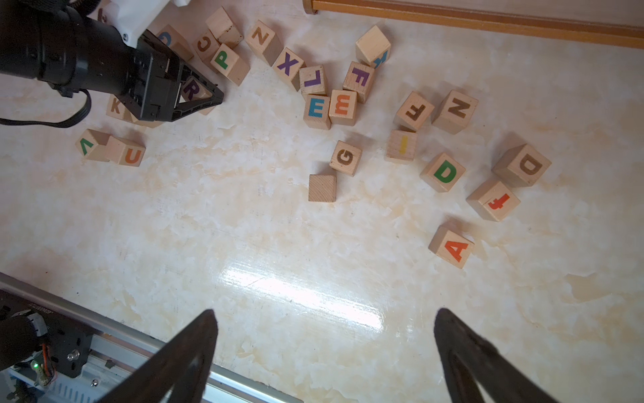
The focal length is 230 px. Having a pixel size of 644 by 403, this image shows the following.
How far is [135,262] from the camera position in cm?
33.2

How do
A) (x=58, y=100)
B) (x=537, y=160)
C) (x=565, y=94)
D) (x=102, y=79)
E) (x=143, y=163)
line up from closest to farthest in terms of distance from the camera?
(x=102, y=79) → (x=537, y=160) → (x=565, y=94) → (x=143, y=163) → (x=58, y=100)

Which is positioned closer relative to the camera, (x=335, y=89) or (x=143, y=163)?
(x=335, y=89)

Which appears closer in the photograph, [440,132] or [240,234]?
[440,132]

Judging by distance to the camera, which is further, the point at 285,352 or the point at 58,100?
the point at 58,100

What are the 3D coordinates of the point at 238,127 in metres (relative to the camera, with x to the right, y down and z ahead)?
(-0.117, -0.088, 0.313)

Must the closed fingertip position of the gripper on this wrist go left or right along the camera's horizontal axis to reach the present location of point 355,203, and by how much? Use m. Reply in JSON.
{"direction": "right", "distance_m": 0.041}

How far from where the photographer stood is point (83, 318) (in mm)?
341

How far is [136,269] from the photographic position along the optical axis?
0.332m

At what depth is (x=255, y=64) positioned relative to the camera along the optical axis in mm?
311

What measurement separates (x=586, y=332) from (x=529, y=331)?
0.181 ft

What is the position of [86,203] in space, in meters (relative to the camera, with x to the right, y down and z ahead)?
(-0.366, 0.012, 0.348)

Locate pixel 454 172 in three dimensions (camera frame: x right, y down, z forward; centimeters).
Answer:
(14.1, -2.3, 24.0)

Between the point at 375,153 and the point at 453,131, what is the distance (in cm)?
8.9

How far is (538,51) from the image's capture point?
0.258 m

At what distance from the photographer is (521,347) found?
25.3 cm

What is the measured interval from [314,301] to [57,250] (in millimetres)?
415

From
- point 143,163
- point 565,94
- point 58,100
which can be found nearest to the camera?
point 565,94

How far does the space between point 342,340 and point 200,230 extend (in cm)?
23.6

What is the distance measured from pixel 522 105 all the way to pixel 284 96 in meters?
0.287

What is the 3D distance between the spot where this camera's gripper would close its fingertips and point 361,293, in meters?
0.202

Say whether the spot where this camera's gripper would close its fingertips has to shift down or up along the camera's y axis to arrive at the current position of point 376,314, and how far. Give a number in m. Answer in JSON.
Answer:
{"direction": "down", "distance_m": 0.086}

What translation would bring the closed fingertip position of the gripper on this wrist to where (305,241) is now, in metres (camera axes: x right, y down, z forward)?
(-0.023, 0.005, 0.199)

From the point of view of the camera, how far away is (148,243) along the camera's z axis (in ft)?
1.083

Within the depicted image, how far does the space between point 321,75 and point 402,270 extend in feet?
0.781

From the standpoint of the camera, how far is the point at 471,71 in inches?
10.57

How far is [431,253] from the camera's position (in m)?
0.270
